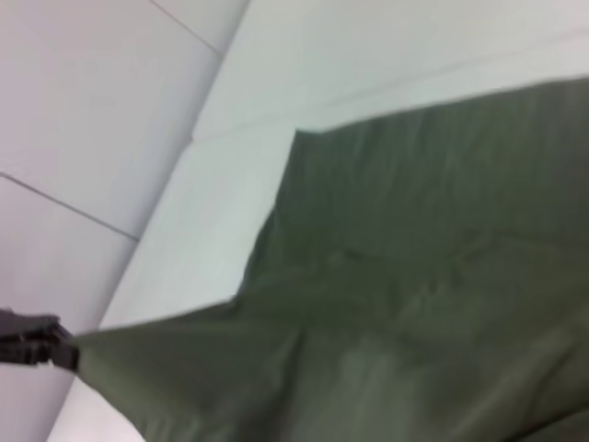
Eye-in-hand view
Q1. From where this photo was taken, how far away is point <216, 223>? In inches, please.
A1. It's 30.4in away.

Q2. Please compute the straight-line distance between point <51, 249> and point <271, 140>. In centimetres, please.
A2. Somewhere around 40.7cm.

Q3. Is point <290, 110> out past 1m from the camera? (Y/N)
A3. N

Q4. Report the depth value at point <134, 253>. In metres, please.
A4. I'd say 0.947m.

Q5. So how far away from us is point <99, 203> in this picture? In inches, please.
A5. Looks like 36.9in.

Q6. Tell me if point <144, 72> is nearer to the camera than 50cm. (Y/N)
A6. N

